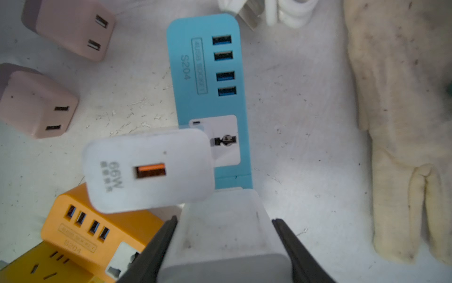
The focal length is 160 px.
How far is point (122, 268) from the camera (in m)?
0.132
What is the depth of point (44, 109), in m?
0.125
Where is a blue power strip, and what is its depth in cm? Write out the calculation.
Position in the image: (207, 103)
Endpoints: (176, 106), (245, 100)
Apparent size = sqrt((245 - 176)^2 + (106 - 100)^2) = 69 px
Real size ≈ 4.9 cm
Distance = focal length * real size / apparent size = 160 * 4.9 / 69 = 11.4 cm
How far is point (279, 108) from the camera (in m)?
0.139
